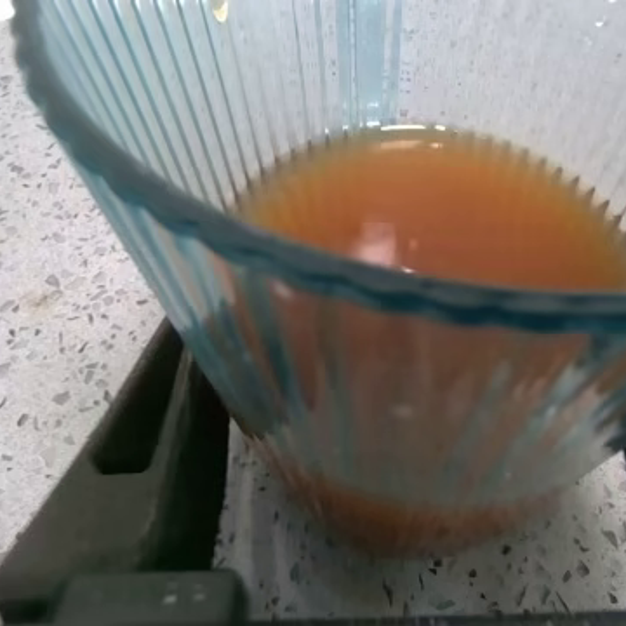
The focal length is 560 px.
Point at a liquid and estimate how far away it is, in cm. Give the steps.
Location: (425, 200)
Edges: (271, 174), (615, 233)
Apparent span = sqrt((615 - 271)^2 + (233 - 174)^2) = 349 px
Real span ≈ 7.0 cm
Distance from the camera = focal length * real span / apparent span = 560 * 7.0 / 349 = 11.2 cm
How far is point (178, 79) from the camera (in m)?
0.087
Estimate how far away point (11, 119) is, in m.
0.199
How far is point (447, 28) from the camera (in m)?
0.115
